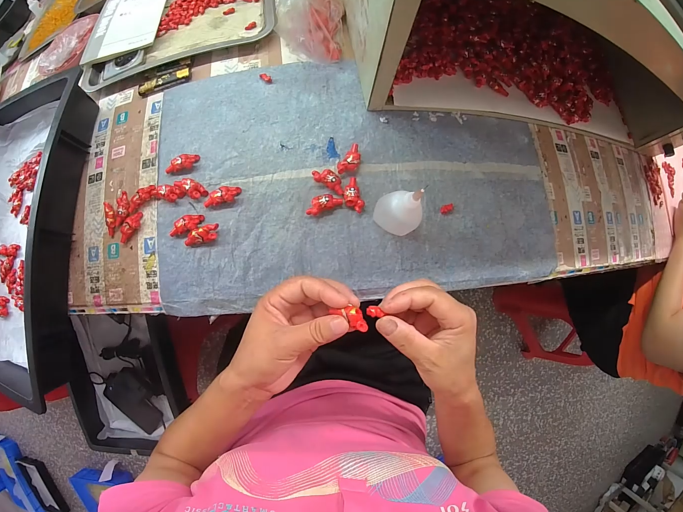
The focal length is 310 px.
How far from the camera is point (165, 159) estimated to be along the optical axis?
320mm

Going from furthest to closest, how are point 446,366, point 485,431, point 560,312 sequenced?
point 560,312
point 485,431
point 446,366

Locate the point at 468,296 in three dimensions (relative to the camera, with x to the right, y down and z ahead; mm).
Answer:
(472, 143, 1072)

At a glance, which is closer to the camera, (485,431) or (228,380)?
(228,380)

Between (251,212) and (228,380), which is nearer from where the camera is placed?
(228,380)

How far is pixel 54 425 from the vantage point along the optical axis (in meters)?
0.90

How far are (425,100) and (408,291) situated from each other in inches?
9.76

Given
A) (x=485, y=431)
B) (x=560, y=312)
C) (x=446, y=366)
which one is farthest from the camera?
(x=560, y=312)

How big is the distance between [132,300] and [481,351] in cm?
112.9

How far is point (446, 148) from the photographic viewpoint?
0.34 m

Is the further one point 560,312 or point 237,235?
point 560,312

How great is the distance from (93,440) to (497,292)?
135.8 cm

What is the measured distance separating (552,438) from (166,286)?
1694 mm

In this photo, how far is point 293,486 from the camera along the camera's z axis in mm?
191

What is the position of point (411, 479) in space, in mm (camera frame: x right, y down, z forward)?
(69, 195, 216)

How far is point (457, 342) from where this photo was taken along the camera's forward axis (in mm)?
241

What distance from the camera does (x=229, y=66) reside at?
33.2cm

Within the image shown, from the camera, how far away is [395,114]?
13.53 inches

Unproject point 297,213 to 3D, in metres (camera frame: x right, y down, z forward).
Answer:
(-0.047, -0.046, 0.328)

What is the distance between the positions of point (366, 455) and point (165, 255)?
30.0 cm

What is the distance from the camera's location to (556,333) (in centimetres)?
108.0

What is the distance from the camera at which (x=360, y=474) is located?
0.711ft

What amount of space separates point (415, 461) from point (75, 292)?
1.505 feet
